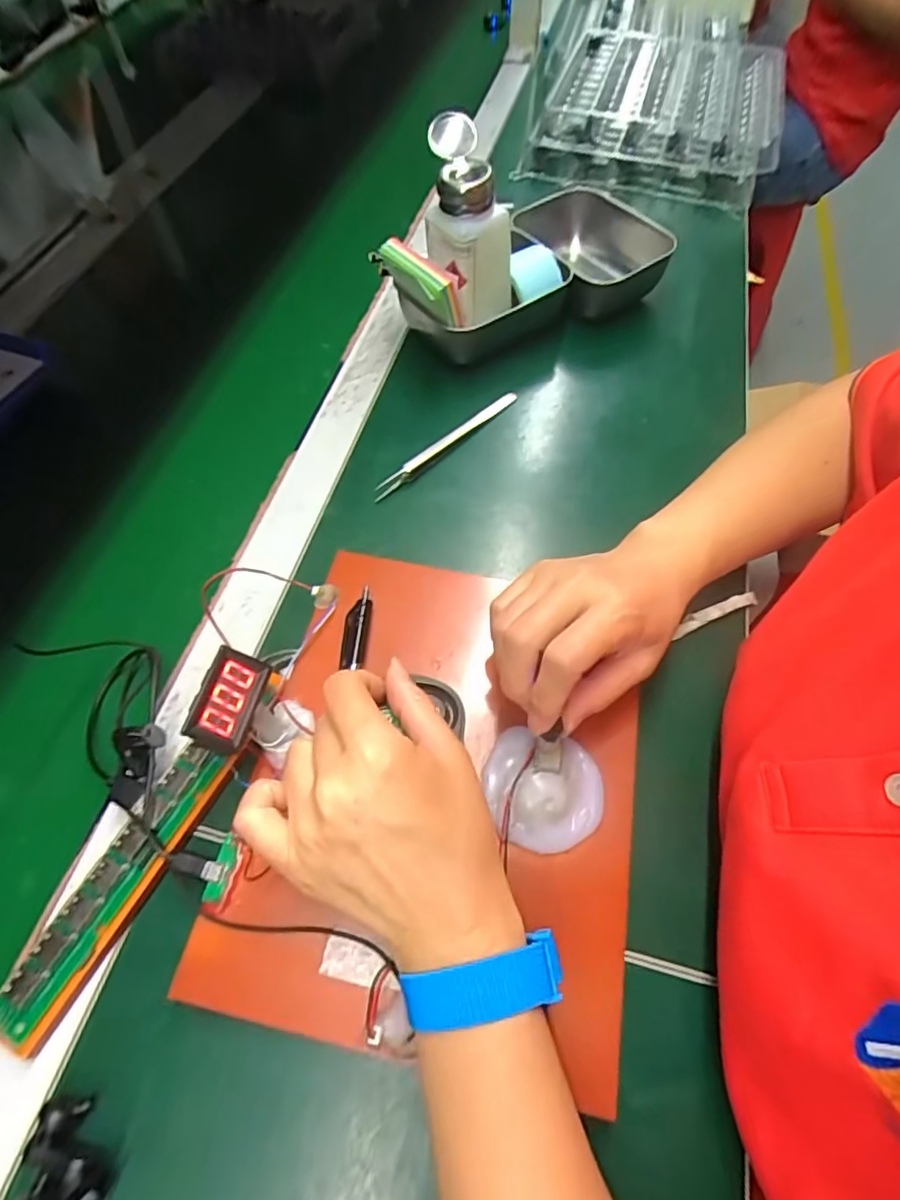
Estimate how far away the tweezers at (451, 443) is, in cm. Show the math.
Edges: (374, 496), (514, 392)
True size across the view ≈ 13.4 cm
Size in pixels = √((514 - 374)² + (496 - 392)²) = 174 px
Focal length ≈ 570 px
Distance from the camera = focal length · true size / size in pixels = 570 · 13.4 / 174 = 43.9 cm
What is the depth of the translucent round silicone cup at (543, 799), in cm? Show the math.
Edges: (526, 727), (526, 850)
True size across the view ≈ 6.5 cm
Size in pixels = 850 - 727 = 123 px
Distance from the camera = focal length · true size / size in pixels = 570 · 6.5 / 123 = 30.1 cm
